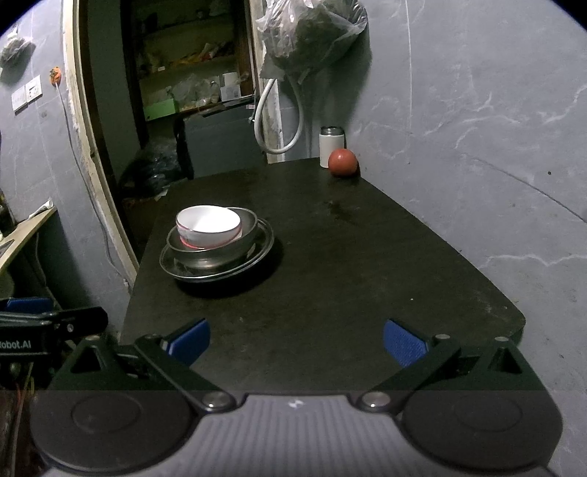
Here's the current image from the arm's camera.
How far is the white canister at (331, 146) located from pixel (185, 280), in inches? 20.5 inches
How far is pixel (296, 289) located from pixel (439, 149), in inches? 12.0 inches
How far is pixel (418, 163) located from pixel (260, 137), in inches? 22.7 inches
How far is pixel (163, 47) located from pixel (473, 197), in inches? 89.7 inches
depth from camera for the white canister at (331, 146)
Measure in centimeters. 66.8 centimeters
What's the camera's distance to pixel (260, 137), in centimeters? 83.6 centimeters
